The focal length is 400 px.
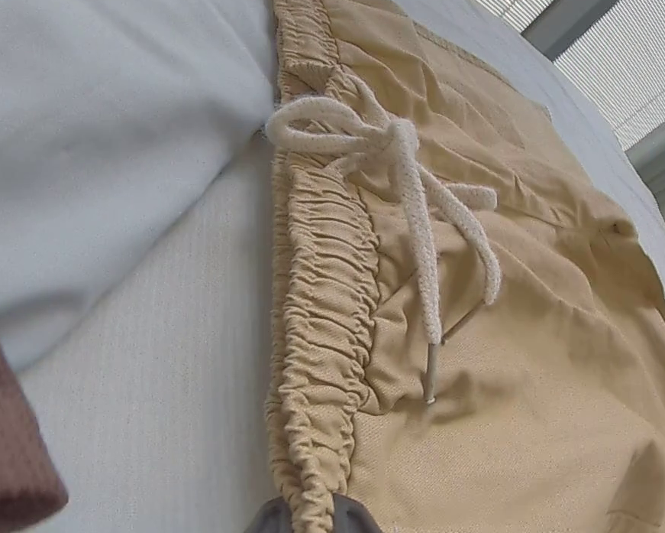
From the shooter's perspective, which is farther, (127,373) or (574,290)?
(574,290)

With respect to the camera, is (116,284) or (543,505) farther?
(543,505)

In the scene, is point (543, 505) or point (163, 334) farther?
point (543, 505)

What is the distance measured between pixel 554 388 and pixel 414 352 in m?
0.111

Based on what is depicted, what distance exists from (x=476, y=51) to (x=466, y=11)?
0.949 feet

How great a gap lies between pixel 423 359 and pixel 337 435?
4.2 centimetres

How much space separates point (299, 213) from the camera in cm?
11.9

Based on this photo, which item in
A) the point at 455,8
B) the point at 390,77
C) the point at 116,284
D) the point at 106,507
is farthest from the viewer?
the point at 455,8

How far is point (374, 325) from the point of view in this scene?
10.9 cm

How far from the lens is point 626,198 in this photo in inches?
25.61

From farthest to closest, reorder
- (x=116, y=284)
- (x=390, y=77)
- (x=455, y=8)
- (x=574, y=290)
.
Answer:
(x=455, y=8) > (x=574, y=290) > (x=390, y=77) > (x=116, y=284)

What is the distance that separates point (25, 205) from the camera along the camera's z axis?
7.5 centimetres

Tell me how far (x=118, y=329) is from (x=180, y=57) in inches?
3.59

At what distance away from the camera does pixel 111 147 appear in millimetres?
97

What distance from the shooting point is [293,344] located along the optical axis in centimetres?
9.5

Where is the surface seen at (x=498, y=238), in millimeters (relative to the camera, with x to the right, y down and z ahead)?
(81, -14, 187)

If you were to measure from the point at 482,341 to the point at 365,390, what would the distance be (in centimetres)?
7.1

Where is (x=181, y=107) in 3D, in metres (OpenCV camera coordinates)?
(-0.048, -0.052, 0.119)

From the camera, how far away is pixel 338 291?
0.108 metres

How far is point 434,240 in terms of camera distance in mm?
134

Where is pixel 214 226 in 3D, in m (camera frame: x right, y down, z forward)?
(-0.040, -0.014, 0.131)

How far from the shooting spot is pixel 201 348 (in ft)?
0.351

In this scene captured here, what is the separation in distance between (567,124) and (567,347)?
595mm
